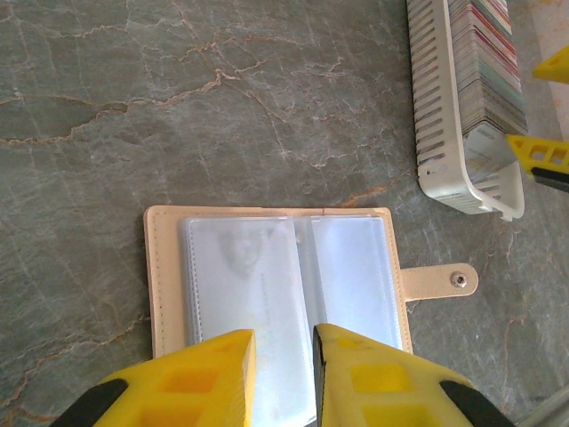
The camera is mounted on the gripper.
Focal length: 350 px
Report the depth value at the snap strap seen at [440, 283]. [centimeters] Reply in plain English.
The snap strap seen at [440, 283] sits 23.4 cm from the camera.
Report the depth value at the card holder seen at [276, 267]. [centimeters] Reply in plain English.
The card holder seen at [276, 267] sits 16.4 cm from the camera.
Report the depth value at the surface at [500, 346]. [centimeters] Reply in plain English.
The surface at [500, 346] sits 30.3 cm from the camera.
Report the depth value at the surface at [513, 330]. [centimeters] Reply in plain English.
The surface at [513, 330] sits 32.6 cm from the camera.
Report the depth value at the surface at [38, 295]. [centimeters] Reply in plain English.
The surface at [38, 295] sits 11.6 cm from the camera.
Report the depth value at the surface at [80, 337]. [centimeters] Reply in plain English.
The surface at [80, 337] sits 12.1 cm from the camera.
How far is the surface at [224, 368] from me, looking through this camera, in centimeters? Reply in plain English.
Measured from the camera, the surface at [224, 368] is 6.9 cm away.
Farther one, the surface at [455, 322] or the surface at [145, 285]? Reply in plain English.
Between the surface at [455, 322] and the surface at [145, 285], the object deeper in the scene is the surface at [455, 322].
